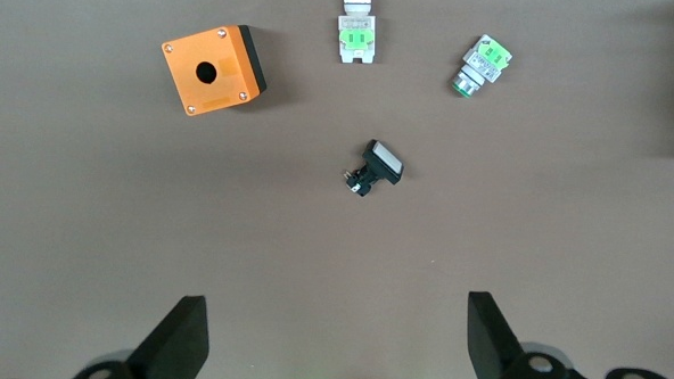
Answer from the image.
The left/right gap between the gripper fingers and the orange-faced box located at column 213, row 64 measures 14.3 cm to the left.
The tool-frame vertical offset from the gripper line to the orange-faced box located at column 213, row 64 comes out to 11.0 cm up.
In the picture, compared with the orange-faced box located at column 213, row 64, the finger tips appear lower.
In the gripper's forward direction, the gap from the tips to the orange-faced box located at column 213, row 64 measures 28.1 cm.
